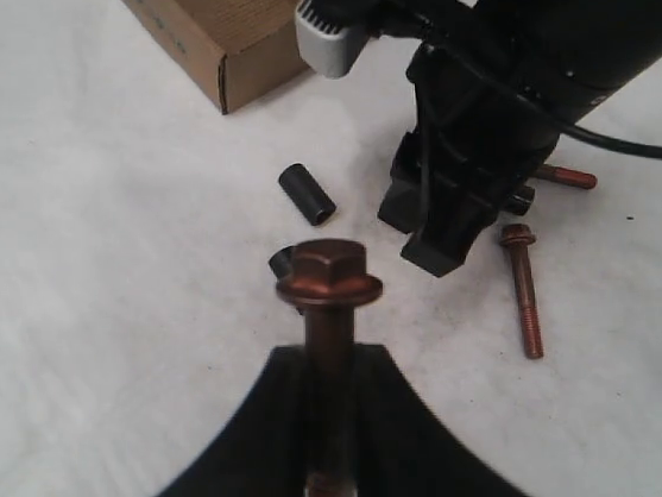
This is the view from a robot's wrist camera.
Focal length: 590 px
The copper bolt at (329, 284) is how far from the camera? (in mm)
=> 102 mm
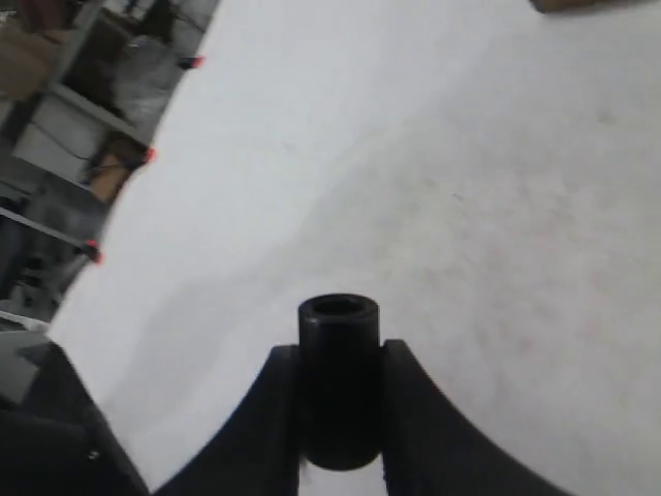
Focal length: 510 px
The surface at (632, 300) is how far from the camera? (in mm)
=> 211 mm
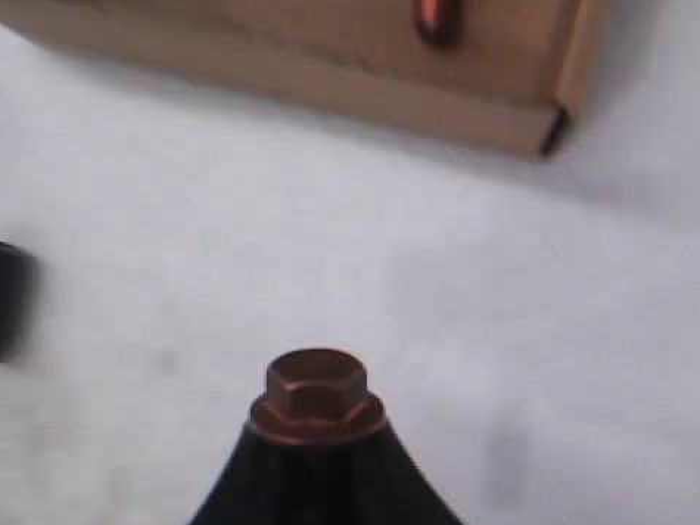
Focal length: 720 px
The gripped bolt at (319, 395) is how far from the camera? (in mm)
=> 98 mm
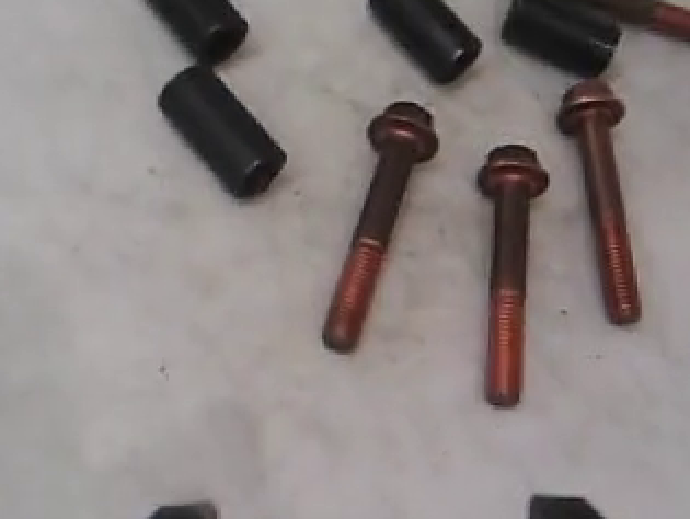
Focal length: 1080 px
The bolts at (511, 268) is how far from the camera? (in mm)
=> 302 mm
